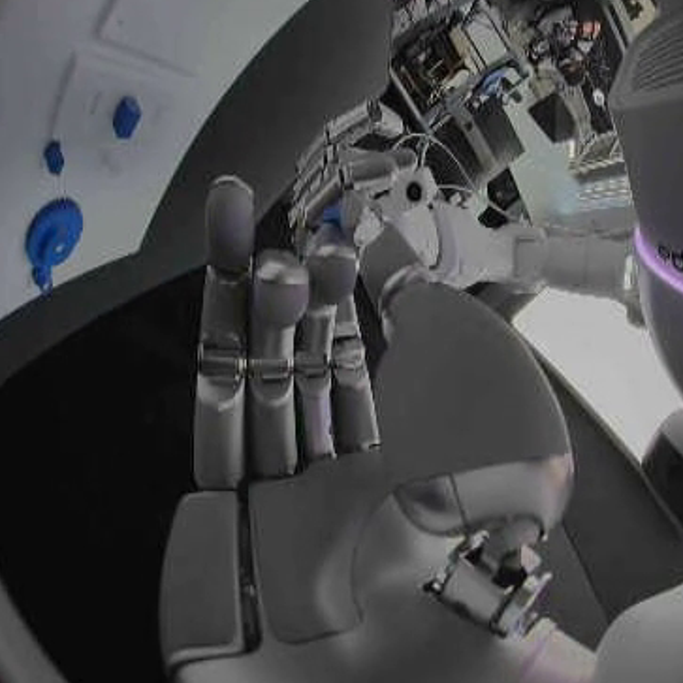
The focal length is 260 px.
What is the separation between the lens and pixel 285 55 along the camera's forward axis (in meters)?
0.212

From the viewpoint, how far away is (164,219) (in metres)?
0.319

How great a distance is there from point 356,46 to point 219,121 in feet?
0.715

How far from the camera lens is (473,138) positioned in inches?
35.28

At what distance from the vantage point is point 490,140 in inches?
33.97

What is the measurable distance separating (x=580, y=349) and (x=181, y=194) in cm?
253.7

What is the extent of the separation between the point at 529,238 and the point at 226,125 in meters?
0.524

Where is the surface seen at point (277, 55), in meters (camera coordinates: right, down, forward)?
(-0.081, -0.246, 0.204)

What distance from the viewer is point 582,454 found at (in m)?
1.269

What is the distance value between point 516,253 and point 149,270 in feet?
2.266

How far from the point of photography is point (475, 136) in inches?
34.87

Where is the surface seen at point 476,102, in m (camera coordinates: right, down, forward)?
(0.608, -0.877, 0.843)

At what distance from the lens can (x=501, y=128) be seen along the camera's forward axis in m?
0.843

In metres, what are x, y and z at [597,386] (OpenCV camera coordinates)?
(1.913, 0.358, 1.309)

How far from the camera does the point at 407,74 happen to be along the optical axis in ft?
3.088

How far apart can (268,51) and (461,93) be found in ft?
3.668

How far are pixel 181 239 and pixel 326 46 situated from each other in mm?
365

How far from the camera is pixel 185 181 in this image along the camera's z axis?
0.290 meters
